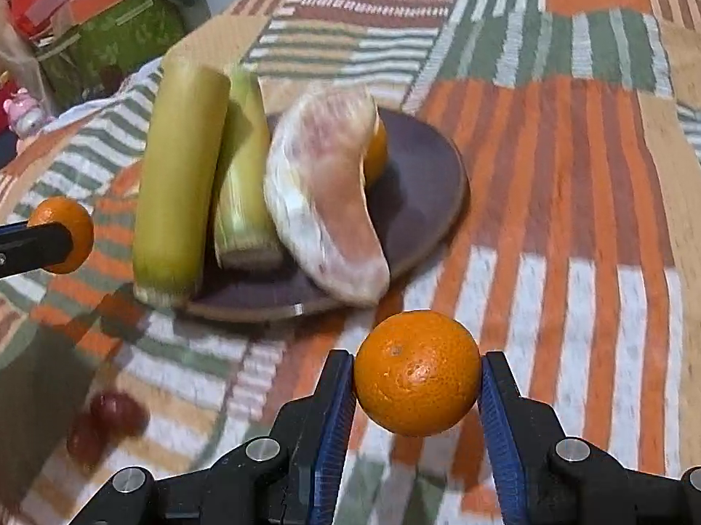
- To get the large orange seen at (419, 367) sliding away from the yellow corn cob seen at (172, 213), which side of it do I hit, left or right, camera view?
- Left.
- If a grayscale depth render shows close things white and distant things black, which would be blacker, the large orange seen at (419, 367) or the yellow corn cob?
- The yellow corn cob.
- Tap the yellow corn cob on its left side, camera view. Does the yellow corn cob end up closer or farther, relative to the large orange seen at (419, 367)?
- Closer.
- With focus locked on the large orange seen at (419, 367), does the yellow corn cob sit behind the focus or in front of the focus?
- Behind the focus.
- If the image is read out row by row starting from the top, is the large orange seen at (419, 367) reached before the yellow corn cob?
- No.
